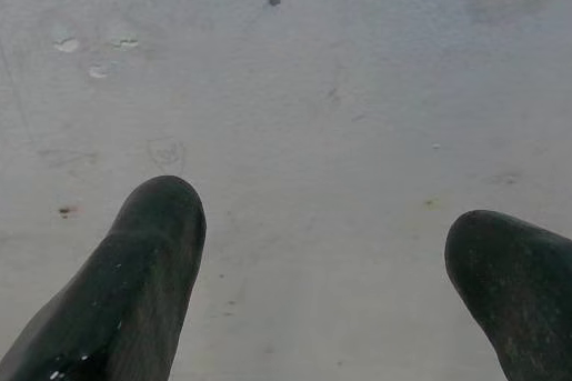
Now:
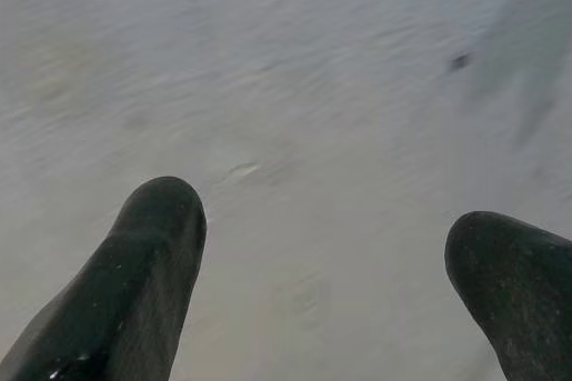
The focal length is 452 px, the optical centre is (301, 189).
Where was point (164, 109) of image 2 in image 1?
[54, 0]
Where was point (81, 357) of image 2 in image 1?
on the gripper
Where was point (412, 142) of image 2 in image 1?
[216, 57]
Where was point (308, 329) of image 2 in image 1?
hidden
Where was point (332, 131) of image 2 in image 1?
[162, 38]
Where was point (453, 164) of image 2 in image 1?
[245, 79]
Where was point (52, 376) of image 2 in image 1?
on the gripper
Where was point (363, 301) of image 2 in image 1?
[187, 174]
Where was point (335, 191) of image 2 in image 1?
[166, 82]
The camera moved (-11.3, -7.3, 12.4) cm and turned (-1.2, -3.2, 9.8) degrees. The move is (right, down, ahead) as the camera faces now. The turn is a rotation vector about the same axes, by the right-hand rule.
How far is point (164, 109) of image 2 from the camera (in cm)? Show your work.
Same point in image 1: (54, 0)
Lens distortion: small
Corrected for the turn = (54, 0) rotated by (1.2, 3.2, -9.8) degrees = (56, 37)
Shift in x = 56 - 164 = -108 px
Pixels from centre = 56 - 301 = -245 px
Depth = (focal length · move right - pixels from centre · move ahead) / shift = (452 · (-11.3) - (-245) · 12.4) / (-108) = (-5107.6 - (-3038)) / (-108) = -2069.6 / (-108) = 19.2 cm
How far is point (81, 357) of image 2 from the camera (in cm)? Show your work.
Same point in image 1: it moves with the camera, so can't triangulate
Estimated depth ≈ 5.5 cm
